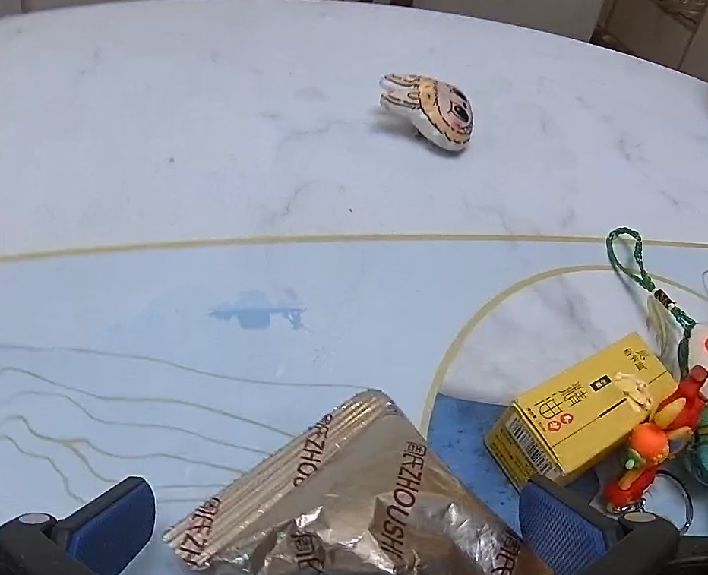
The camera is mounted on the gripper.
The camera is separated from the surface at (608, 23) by 273.4 centimetres.
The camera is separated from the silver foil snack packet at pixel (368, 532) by 12.8 centimetres.
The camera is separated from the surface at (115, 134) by 29.5 centimetres.
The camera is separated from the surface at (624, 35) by 264.0 centimetres.
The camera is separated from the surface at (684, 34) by 221.6 centimetres.
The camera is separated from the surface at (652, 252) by 30.0 centimetres.
